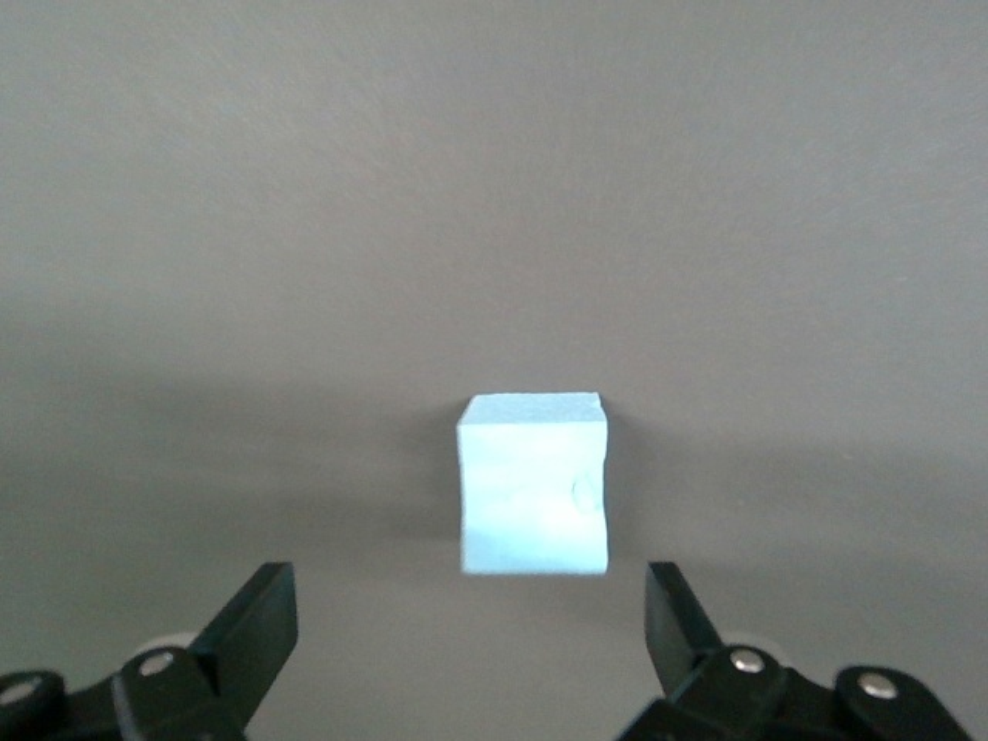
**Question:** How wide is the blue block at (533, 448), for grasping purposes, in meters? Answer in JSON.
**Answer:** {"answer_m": 0.056}

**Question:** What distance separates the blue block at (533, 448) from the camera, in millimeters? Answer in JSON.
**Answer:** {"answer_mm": 235}

